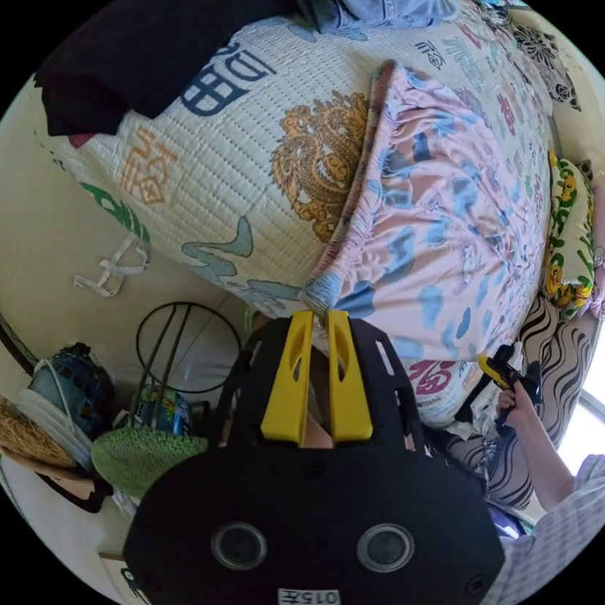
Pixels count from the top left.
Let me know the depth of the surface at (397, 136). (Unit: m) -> The camera is 0.139 meters from the surface at (397, 136).
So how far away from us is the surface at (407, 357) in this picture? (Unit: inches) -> 9.6 inches from the camera.
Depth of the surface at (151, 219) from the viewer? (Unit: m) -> 0.140 meters, roughly.
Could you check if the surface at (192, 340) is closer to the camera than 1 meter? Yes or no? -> Yes
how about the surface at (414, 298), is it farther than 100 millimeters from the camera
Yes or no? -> Yes
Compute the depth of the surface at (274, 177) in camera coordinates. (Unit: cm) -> Its depth is about 13.0 centimeters.
